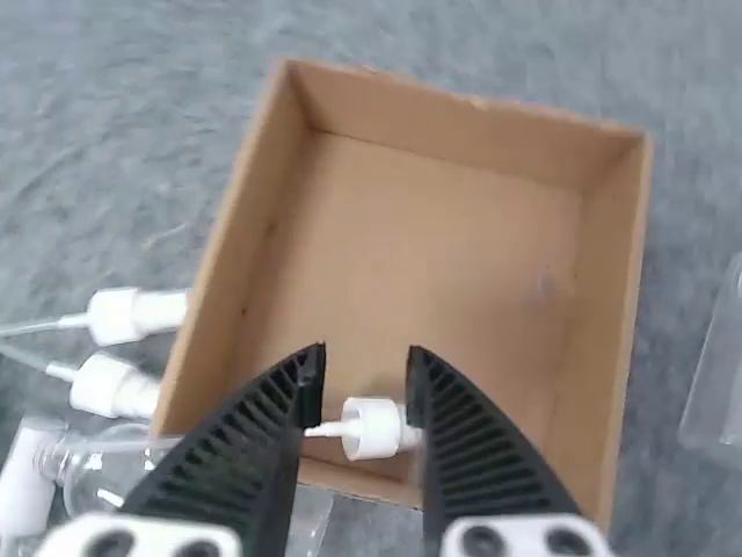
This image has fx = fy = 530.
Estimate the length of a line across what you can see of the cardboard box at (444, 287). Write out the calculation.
Actual size ≈ 16.5 cm
Endpoints: (210, 239), (632, 327)
Size in the image = sqrt((632 - 210)^2 + (327 - 239)^2) = 431 px
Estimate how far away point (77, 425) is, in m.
0.238
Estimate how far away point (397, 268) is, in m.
0.251
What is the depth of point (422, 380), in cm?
12.0
